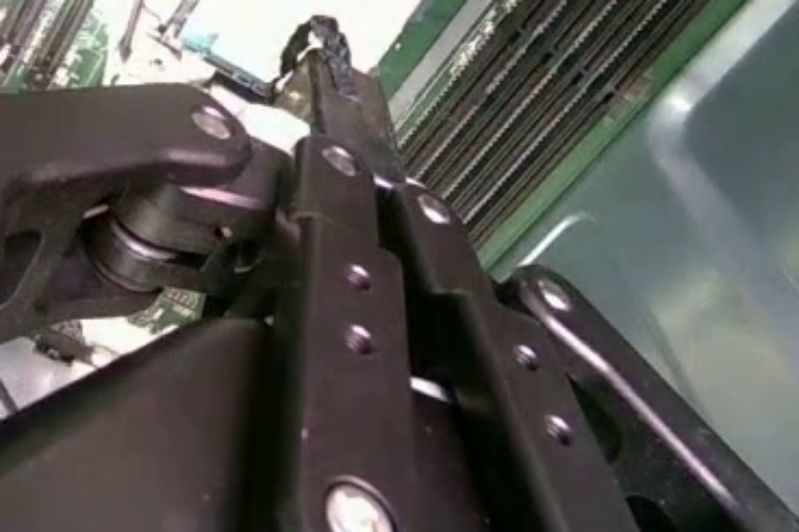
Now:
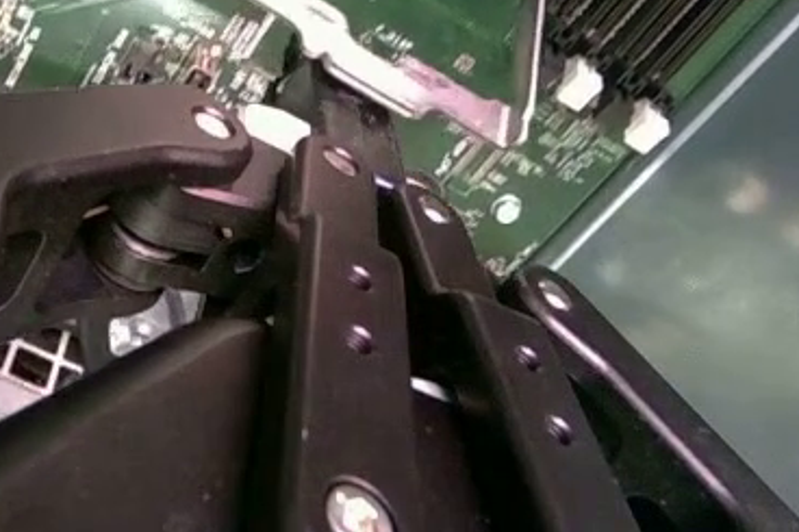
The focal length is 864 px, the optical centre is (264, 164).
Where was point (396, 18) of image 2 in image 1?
hidden
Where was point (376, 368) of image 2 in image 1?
on the gripper
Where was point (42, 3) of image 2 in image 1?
out of view
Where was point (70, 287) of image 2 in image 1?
on the gripper
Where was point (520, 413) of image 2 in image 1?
on the gripper
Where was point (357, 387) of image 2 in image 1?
on the gripper
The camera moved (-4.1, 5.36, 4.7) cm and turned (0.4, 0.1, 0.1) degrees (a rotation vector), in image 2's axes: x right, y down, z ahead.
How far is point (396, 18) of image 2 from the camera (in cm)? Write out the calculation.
In image 1: hidden, so can't triangulate
Depth ~ 20.2 cm
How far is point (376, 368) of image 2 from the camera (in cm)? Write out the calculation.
In image 1: it moves with the camera, so can't triangulate
Depth ~ 8.3 cm
